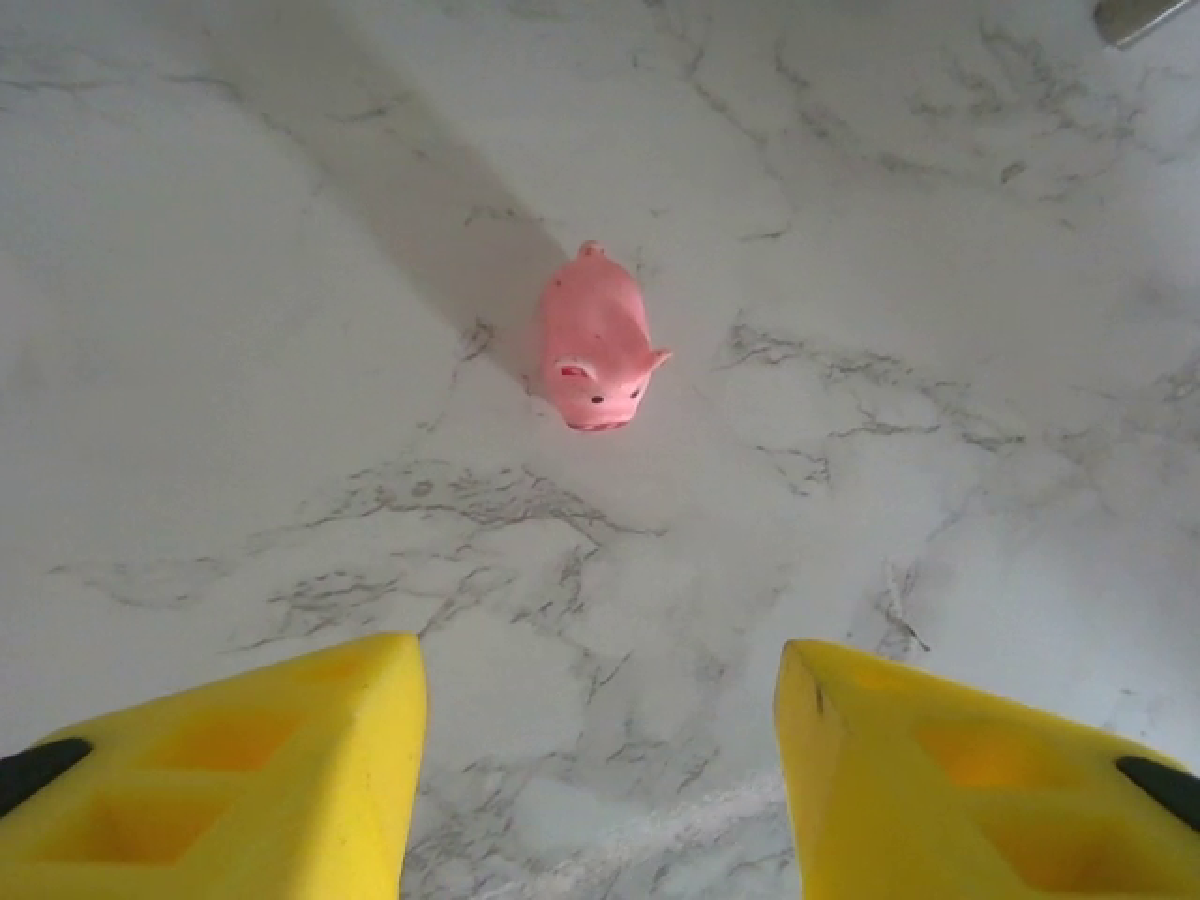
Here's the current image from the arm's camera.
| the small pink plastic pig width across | 4 cm |
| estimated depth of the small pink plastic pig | 19 cm |
